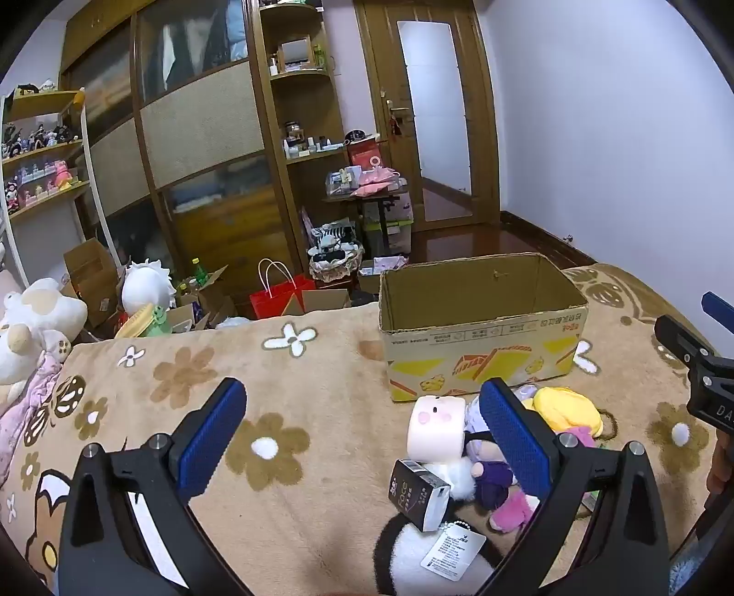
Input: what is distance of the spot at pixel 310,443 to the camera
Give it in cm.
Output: 29.3 centimeters
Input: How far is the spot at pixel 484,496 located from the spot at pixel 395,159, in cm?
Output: 191.7 centimeters
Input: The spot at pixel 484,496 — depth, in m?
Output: 0.181 meters
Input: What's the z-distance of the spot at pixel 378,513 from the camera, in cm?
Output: 21.0 centimeters
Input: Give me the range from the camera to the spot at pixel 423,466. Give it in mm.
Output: 223 millimeters
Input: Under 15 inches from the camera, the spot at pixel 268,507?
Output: Yes
